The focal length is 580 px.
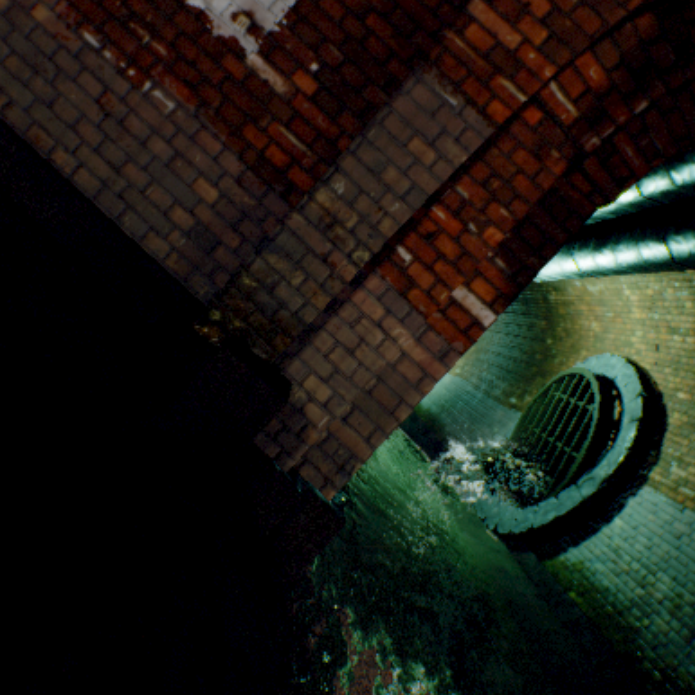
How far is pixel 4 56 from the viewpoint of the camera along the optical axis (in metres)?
2.69

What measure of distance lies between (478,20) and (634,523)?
655 cm

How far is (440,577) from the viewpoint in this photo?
640 centimetres

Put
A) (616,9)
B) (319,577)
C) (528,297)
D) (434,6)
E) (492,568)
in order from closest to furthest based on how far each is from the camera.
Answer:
(616,9)
(434,6)
(319,577)
(492,568)
(528,297)

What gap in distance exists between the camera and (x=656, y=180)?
541 centimetres

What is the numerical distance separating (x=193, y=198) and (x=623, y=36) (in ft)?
7.31

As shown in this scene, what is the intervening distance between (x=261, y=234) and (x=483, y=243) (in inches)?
43.0

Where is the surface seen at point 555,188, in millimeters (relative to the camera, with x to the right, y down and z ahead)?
(1062, -832, 2951)

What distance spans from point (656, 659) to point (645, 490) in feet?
7.24

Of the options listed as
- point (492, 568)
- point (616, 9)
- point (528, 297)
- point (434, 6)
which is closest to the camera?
point (616, 9)

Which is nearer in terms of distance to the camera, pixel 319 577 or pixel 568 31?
pixel 568 31

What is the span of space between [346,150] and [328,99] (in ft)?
1.21

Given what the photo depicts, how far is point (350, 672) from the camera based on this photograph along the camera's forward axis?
2807 mm

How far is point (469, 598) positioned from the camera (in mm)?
6097

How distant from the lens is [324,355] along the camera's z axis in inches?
111

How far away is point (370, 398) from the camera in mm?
3003

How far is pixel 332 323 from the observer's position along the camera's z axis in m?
2.80

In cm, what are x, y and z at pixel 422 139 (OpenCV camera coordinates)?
(34, -98, 264)

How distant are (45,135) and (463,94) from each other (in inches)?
81.0

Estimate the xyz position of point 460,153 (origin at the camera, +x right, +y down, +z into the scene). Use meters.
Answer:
(0.52, -0.92, 2.65)

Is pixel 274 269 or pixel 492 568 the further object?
pixel 492 568

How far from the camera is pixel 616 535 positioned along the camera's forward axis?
738 centimetres

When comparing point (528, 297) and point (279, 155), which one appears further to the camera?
point (528, 297)
